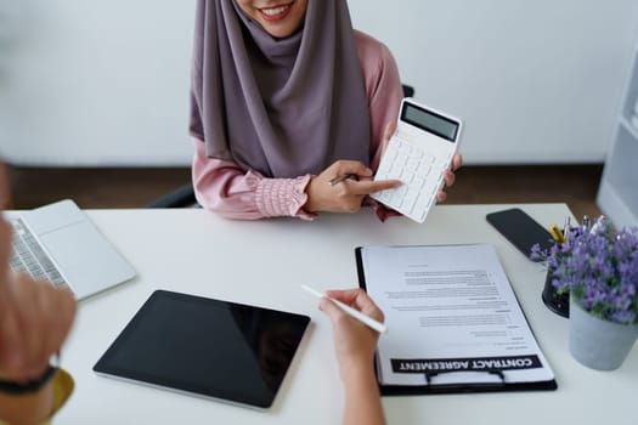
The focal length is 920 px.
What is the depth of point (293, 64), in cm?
148.8
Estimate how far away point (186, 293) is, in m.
1.276
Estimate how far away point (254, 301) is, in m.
1.259
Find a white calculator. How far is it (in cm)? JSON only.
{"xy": [418, 158], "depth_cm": 132.3}
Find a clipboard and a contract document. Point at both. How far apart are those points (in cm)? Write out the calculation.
Clipboard: pixel (435, 375), depth ≈ 113.9 cm
Contract document: pixel (451, 319), depth ≈ 121.5 cm
Gap across the image ≈ 6.8 cm
Depth gap = 121.5 − 113.9 = 7.6 cm
Total distance = √(gap across the image² + depth gap²) = √(6.8² + 7.6²) = 10.2 cm
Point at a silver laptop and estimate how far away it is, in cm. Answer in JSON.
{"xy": [66, 250], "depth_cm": 135.1}
